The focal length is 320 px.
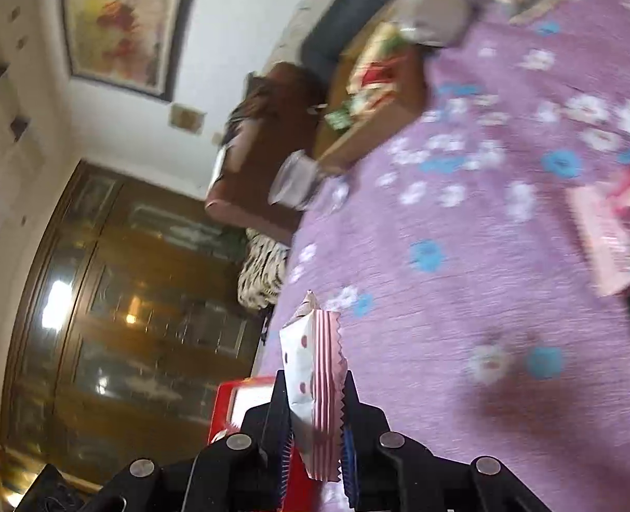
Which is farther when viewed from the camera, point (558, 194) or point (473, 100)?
point (473, 100)

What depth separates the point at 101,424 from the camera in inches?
90.48

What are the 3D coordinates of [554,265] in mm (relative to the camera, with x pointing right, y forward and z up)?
(114, 122, -1)

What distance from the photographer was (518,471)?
0.096 meters

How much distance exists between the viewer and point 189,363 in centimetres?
286.9

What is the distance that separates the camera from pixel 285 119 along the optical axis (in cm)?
144.8

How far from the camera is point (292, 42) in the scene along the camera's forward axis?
1494 millimetres

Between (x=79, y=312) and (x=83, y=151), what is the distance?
71.05 inches

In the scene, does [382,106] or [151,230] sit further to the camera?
[151,230]

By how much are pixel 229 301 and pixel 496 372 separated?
10.681 ft

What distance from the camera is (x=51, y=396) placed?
2.137 m

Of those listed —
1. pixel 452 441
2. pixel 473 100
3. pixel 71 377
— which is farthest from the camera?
pixel 71 377

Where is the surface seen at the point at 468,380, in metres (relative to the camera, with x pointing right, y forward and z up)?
(0.082, 0.146, -0.063)

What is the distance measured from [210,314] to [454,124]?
3170 millimetres

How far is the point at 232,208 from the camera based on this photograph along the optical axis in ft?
4.300

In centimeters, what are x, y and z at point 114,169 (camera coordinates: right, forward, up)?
(-222.8, 299.6, 104.8)

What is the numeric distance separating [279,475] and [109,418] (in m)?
3.395

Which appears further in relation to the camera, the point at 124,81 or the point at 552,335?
the point at 124,81

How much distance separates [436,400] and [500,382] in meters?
0.044

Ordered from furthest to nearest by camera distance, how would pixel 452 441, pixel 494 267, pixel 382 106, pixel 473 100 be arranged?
pixel 382 106 → pixel 473 100 → pixel 494 267 → pixel 452 441

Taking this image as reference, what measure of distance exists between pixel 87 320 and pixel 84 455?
140.9 centimetres

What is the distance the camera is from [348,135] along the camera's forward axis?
1.164 feet

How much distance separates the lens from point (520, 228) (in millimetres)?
148
